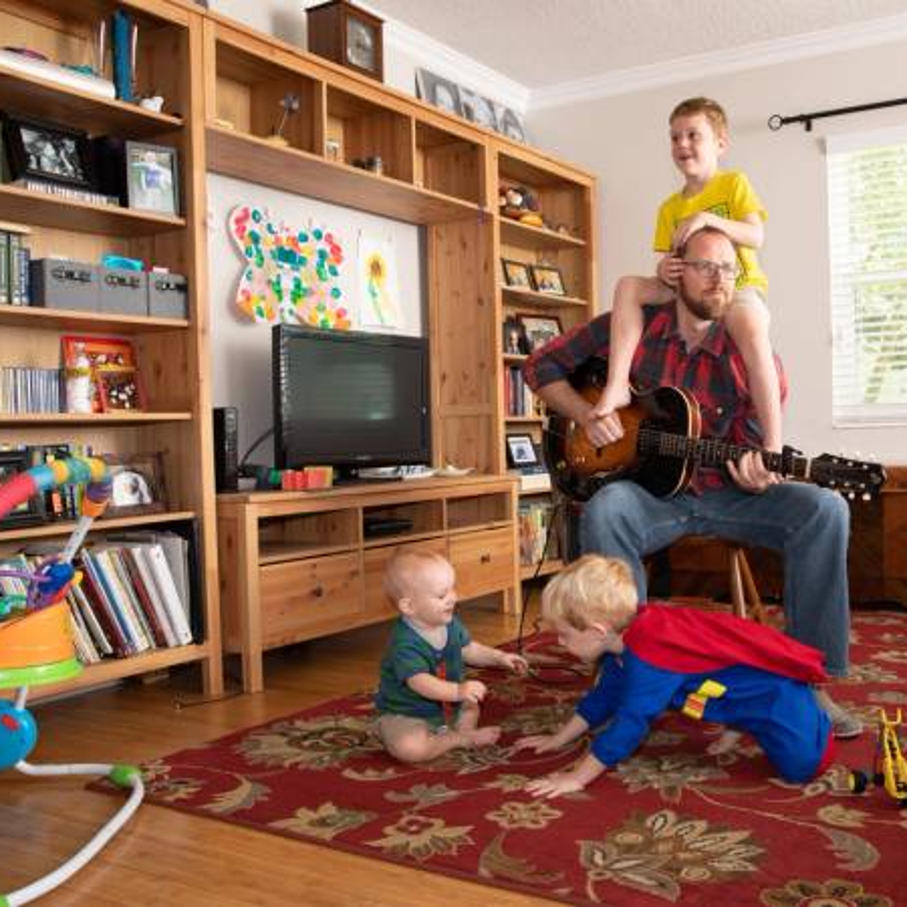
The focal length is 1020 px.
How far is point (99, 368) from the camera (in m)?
2.908
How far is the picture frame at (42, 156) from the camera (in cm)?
264.8
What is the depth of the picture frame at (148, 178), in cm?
280.3
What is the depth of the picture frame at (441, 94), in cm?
451.0
